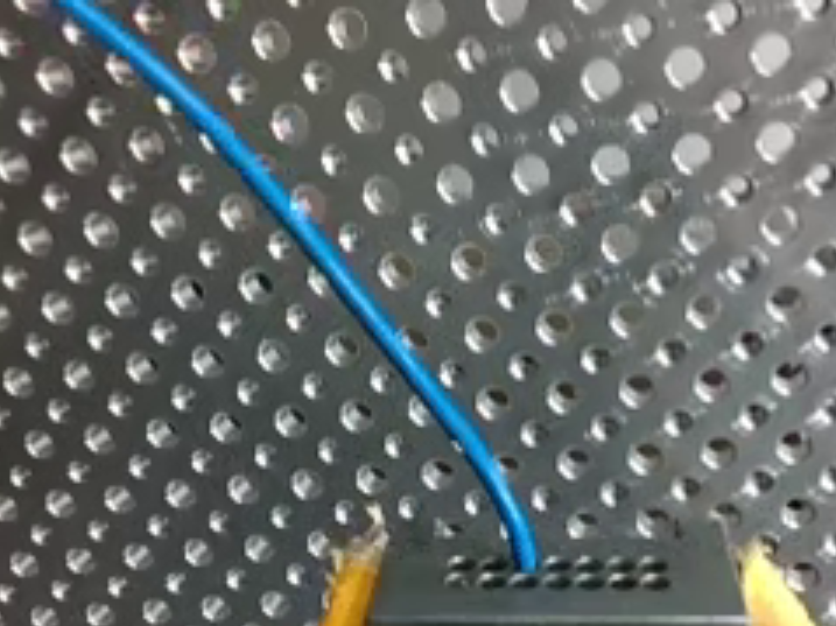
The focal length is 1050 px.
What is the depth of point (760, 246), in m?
0.264
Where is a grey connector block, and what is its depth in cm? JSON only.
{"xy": [620, 624], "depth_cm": 12.1}
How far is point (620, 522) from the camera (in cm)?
30.0
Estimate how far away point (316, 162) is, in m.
0.272
